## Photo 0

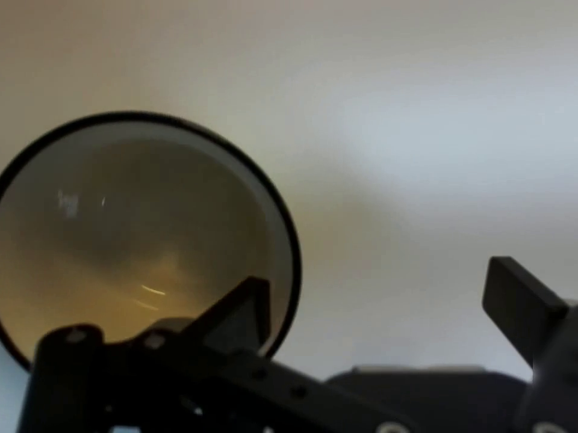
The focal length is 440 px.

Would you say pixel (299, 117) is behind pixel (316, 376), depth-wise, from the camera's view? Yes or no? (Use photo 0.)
yes
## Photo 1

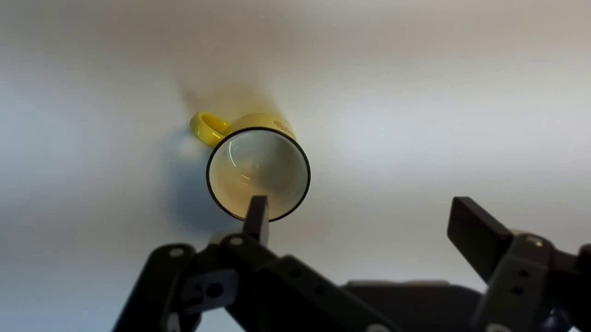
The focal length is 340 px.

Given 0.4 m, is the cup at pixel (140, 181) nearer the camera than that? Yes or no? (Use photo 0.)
yes
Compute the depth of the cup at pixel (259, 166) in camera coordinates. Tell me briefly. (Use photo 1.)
Around 0.395 m.
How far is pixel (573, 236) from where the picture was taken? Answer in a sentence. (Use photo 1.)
I'd say 0.479 m.
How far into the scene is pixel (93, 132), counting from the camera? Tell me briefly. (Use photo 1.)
Estimated at 0.375 m.
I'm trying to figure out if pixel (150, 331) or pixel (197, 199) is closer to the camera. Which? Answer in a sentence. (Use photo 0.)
Pixel (150, 331) is nearer.
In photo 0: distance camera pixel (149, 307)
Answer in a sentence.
The depth is 0.208 m.
